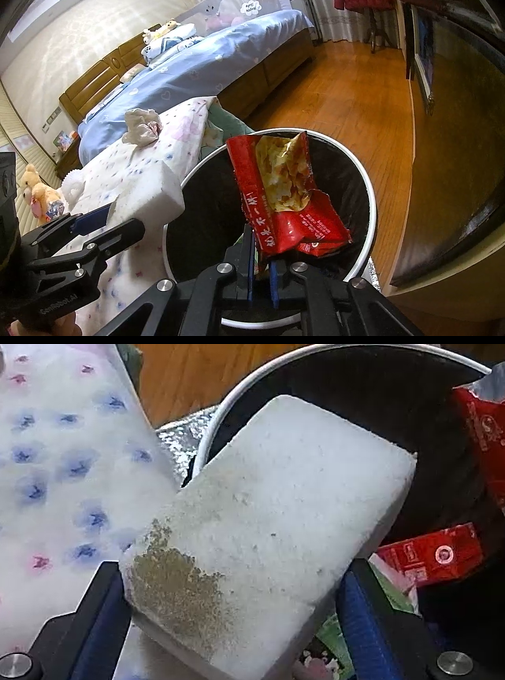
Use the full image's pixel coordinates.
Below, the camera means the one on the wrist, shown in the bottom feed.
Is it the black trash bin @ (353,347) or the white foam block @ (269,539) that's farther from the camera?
the black trash bin
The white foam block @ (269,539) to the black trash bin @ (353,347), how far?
~16.7 cm
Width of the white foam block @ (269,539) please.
~4.5 cm
